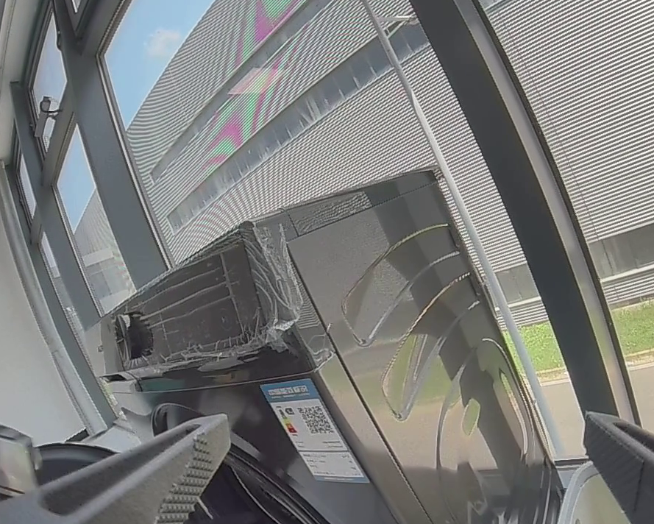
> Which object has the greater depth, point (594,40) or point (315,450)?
point (594,40)
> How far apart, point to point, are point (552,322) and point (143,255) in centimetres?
154.4 centimeters
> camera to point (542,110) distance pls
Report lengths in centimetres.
56.3 centimeters
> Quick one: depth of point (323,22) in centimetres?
79.1 centimeters
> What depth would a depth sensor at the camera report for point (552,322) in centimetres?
54.9 centimeters
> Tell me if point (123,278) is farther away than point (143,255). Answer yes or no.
yes
